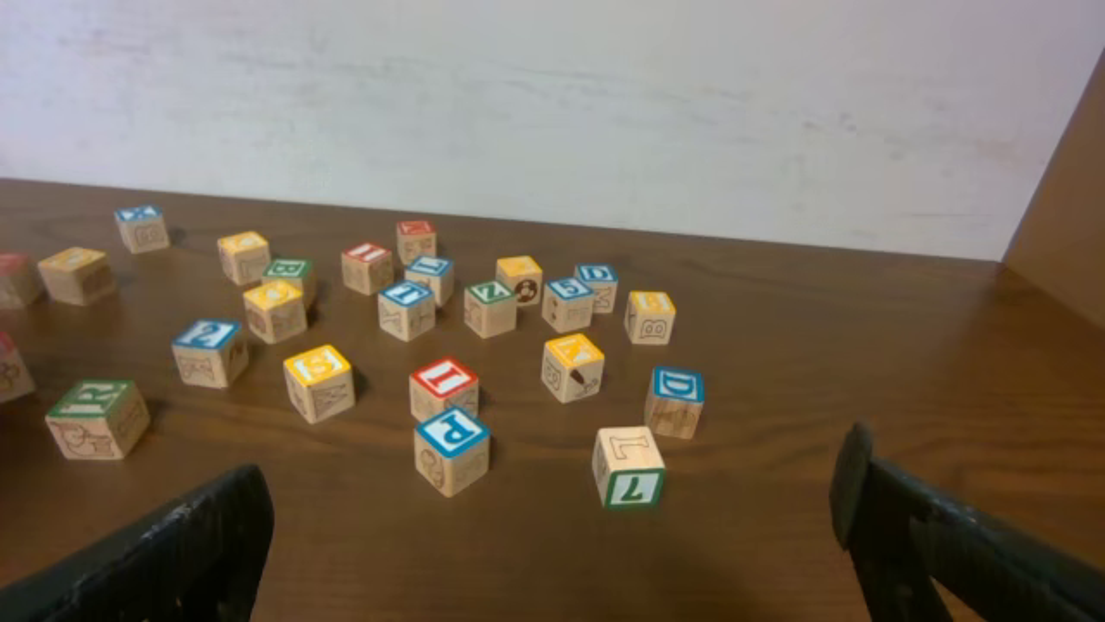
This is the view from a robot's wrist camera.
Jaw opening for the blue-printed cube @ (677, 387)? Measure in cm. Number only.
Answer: 3
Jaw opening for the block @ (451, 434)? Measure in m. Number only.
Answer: 0.04
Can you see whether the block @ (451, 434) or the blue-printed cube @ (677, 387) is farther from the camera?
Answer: blue-printed cube
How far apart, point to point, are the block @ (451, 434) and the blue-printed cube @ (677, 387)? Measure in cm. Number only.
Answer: 14
